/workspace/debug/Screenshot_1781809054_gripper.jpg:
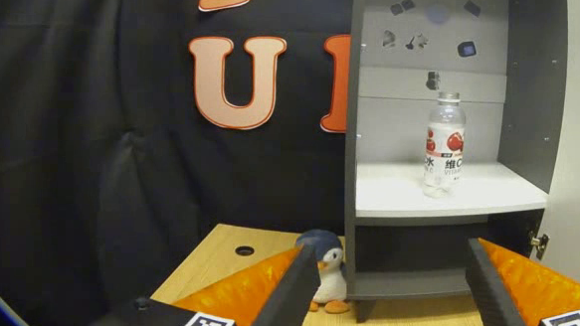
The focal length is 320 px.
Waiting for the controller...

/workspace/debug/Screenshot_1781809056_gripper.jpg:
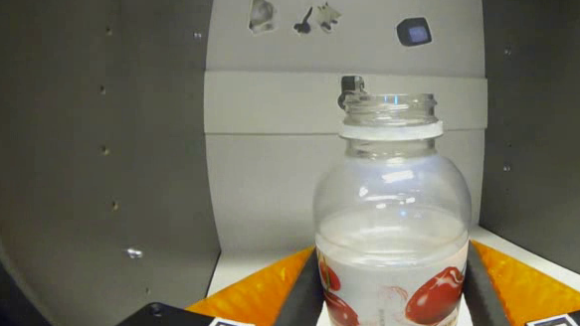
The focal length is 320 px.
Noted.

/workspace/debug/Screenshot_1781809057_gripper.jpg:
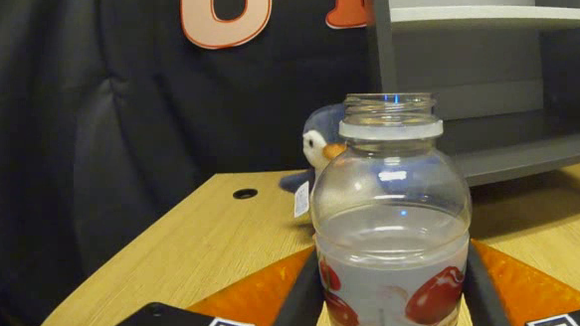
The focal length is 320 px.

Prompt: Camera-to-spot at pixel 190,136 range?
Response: Around 35.2 in

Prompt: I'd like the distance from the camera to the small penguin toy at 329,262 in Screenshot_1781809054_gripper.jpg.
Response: Around 25.7 in

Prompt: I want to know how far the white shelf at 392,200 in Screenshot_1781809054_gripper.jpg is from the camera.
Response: Around 21.2 in

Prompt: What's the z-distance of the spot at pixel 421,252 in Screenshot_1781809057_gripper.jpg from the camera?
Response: Around 3.9 in

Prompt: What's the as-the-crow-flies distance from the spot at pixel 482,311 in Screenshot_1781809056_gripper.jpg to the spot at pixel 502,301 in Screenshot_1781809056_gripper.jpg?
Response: Around 0.3 in

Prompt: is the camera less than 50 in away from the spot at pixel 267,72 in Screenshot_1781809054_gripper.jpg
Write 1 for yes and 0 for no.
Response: 1

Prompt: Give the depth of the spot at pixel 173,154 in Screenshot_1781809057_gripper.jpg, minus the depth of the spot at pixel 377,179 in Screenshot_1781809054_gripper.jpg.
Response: 11.4 in

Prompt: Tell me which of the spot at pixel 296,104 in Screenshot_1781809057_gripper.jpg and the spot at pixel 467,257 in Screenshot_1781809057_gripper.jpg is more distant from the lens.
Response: The spot at pixel 296,104 in Screenshot_1781809057_gripper.jpg

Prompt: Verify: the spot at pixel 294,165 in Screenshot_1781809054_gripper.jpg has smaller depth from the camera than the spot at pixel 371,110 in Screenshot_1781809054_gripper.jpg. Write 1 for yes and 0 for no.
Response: 0

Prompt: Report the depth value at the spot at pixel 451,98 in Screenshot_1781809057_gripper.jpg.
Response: Around 20.8 in

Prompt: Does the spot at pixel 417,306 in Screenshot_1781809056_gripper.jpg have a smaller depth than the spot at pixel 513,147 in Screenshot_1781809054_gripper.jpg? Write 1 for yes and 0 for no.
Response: 1

